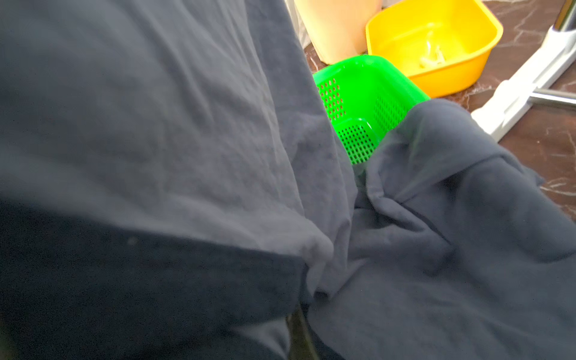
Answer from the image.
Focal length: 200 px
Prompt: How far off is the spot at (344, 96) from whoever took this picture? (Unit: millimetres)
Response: 367 mm

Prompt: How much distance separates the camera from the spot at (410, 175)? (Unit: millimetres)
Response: 214 mm

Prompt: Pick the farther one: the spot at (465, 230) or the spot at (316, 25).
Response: the spot at (316, 25)

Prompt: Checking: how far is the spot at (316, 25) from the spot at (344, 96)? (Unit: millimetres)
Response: 215 mm

